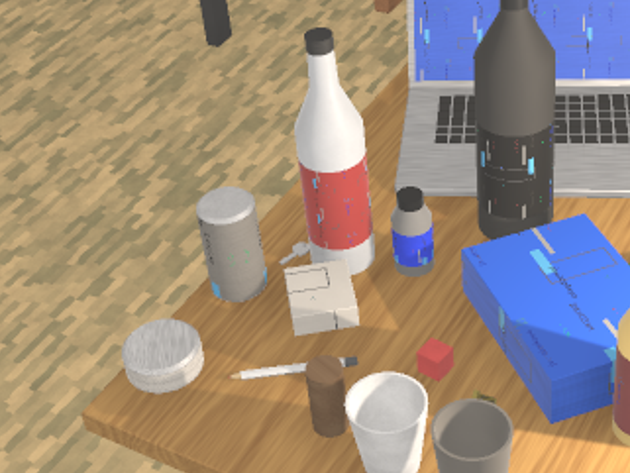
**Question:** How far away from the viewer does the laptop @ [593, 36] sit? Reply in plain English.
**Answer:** Maybe 1.65 meters.

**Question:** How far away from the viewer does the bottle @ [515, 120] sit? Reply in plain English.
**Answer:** Maybe 1.34 meters.

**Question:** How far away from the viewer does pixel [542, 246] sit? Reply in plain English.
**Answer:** Maybe 1.35 meters.

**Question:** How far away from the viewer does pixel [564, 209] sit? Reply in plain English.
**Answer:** Maybe 1.50 meters.

